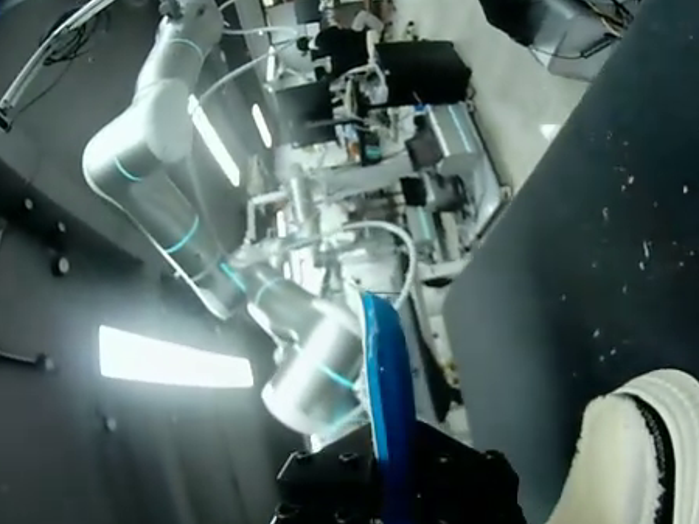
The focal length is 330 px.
Estimate depth: point [250, 439]. (Unit: cm)
Answer:
382.5 cm
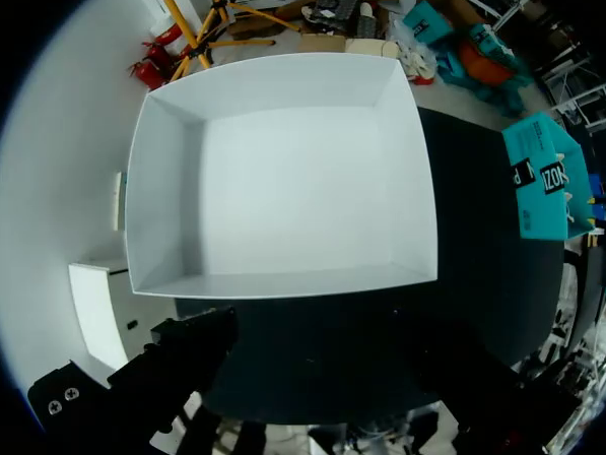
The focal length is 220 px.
Estimate depth: point [211, 150]. (Unit: cm)
Answer:
35.1 cm
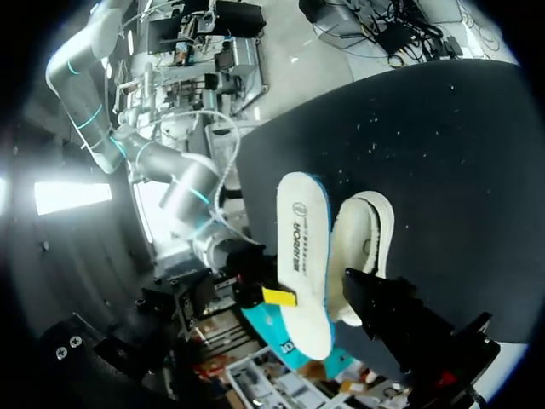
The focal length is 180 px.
Estimate depth: point [311, 63]. (Unit: cm)
Answer:
97.4 cm
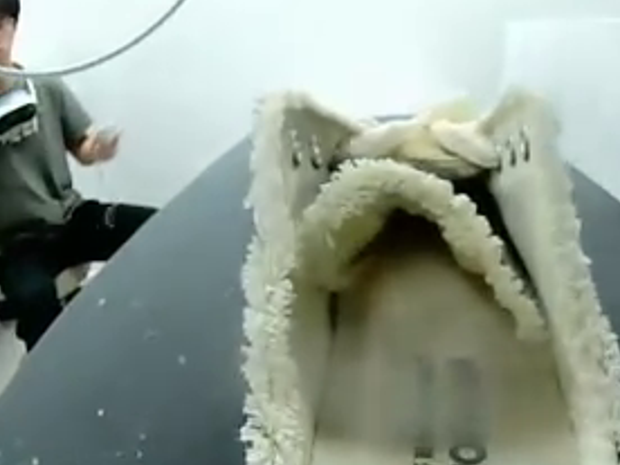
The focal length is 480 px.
Estimate depth: point [302, 293]. (Unit: cm)
Answer:
11.8 cm
